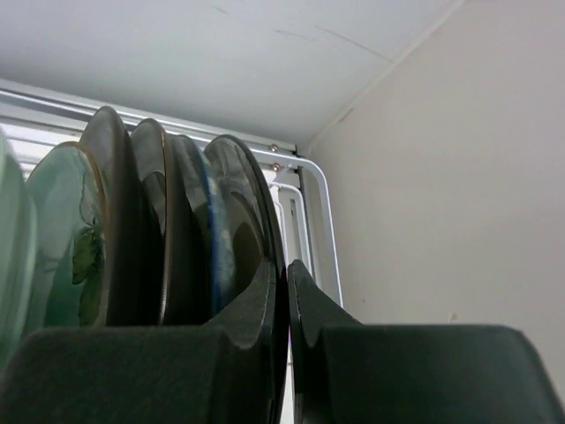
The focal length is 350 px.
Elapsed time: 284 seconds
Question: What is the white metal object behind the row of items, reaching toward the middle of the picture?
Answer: It is a white wire rack.

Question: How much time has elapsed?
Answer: 284 seconds have elapsed.

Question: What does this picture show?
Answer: Several plates, some with dark rims and one with a green design, stand upright in a white wire rack beside a pale wall, with a dark gripper in the foreground.

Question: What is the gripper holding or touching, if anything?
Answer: It appears to be gripping the edge of a dark plate at the right end of the row.

Question: Which one's nearer, the spot at pixel (x=58, y=73) or the plates @ (x=176, y=239)? Format: JSON
Answer: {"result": "plates @ (x=176, y=239)"}

